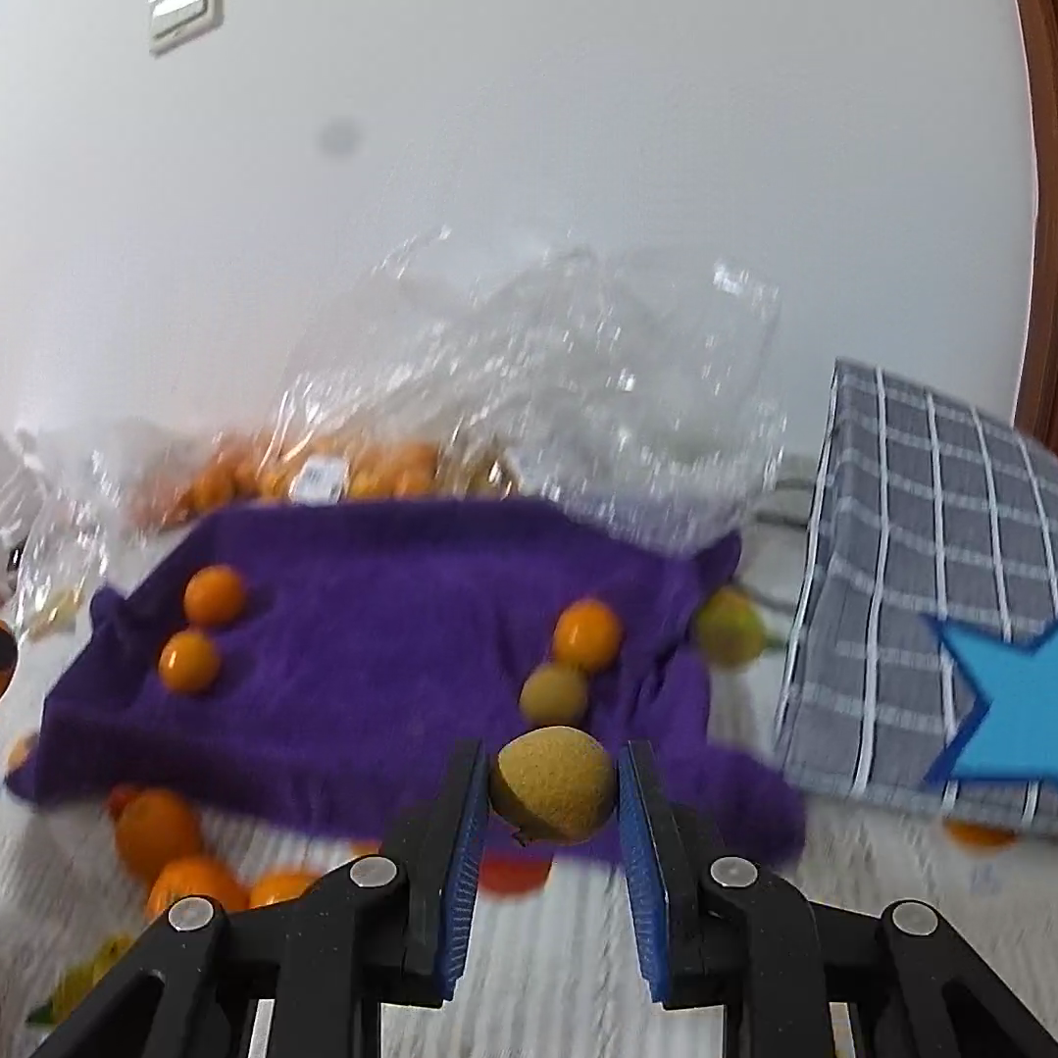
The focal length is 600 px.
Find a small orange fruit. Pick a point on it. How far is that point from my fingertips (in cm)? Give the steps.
Where the fingertips would meet: at (558, 770), depth ≈ 12.9 cm
Small orange fruit: at (587, 637), depth ≈ 27.5 cm
Ahead = object depth − fingertip depth = 27.5 − 12.9 = 14.6 cm
Right of the fingertips ≈ 1.5 cm
Down from the fingertips ≈ -2.1 cm
Straight-line distance = √(ahead² + right² + down²) = √(14.6² + 1.5² + (-2.1)²) = 14.8 cm
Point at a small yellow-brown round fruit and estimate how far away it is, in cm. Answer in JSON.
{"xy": [554, 787], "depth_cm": 11.1}
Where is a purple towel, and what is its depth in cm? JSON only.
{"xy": [391, 632], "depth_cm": 32.2}
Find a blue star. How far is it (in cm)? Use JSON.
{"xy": [1050, 717], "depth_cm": 20.6}
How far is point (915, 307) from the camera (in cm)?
42.2
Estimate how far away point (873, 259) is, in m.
0.406
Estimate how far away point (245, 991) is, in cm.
6.2
